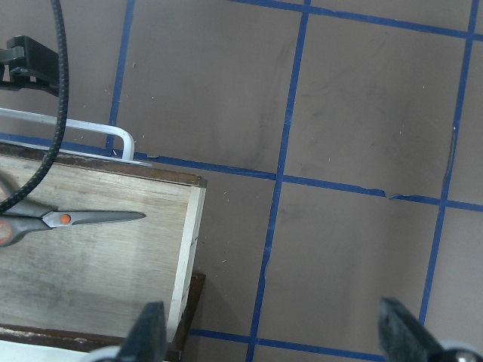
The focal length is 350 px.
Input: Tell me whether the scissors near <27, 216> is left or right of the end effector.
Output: left
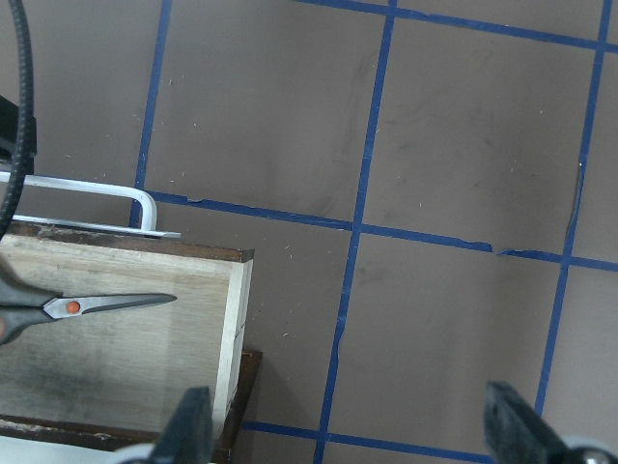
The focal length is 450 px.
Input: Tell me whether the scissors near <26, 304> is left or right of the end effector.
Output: left
